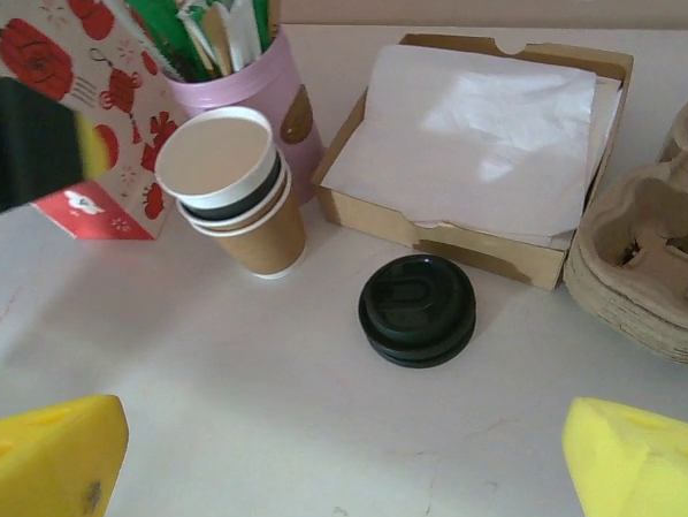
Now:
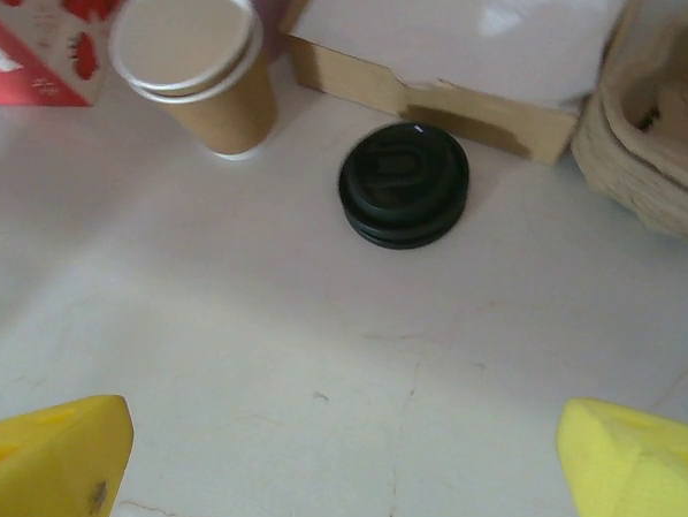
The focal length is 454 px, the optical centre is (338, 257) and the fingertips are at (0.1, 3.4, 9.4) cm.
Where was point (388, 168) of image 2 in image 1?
[401, 295]
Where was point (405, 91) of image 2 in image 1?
[416, 229]
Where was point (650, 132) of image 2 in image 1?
[625, 267]
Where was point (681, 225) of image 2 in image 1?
[666, 348]
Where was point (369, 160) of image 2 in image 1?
[384, 288]
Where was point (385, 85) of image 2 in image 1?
[399, 224]
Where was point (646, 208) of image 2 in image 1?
[633, 333]
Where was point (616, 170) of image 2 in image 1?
[599, 300]
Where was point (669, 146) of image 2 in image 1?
[639, 281]
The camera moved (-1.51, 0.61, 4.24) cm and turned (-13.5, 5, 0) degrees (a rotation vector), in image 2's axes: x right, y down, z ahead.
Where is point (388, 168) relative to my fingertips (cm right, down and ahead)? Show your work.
Same point in image 1: (401, 295)
Lens distortion: small
Without the rotation = (401, 295) rotated by (13.5, -5, 0) degrees = (361, 187)
Disparity in x = 361 - 388 = -27 px
Pixels from centre = 361 - 338 = 23 px
Depth = (focal length · move right - pixels from centre · move ahead) / disparity = (454 · (-1.51) - 23 · 4.24) / (-27) = (-685.54 - 97.52) / (-27) = -783.06 / (-27) = 29.0 cm
Right of the camera = (x - centre x) · depth / focal length = (388 - 338) · 29.0 / 454 = 3.2 cm
Down from the camera = (y - centre y) · depth / focal length = (168 - 257) · 29.0 / 454 = -5.7 cm
Offset = (right, down, depth) - fingertips = (3.2, -5.7, 29.0) - (0.1, 3.4, 9.4) = (3.1, -9.1, 19.6) cm
Between the fingers? no
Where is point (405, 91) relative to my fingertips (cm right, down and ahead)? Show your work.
Same point in image 1: (416, 229)
Lens distortion: small
Without the rotation = (416, 229) rotated by (13.5, -5, 0) degrees = (378, 119)
Disparity in y = 119 - 91 = 28 px
Pixels from centre = 119 - 257 = -138 px
Depth = (focal length · move down - pixels from centre · move ahead) / disparity = (454 · 0.61 - (-138) · 4.24) / 28 = (276.94 - (-585.12)) / 28 = 862.06 / 28 = 30.8 cm
Right of the camera = (x - centre x) · depth / focal length = (405 - 338) · 30.8 / 454 = 4.5 cm
Down from the camera = (y - centre y) · depth / focal length = (91 - 257) · 30.8 / 454 = -11.3 cm
Offset = (right, down, depth) - fingertips = (4.5, -11.3, 30.8) - (0.1, 3.4, 9.4) = (4.4, -14.7, 21.4) cm
Between the fingers? no
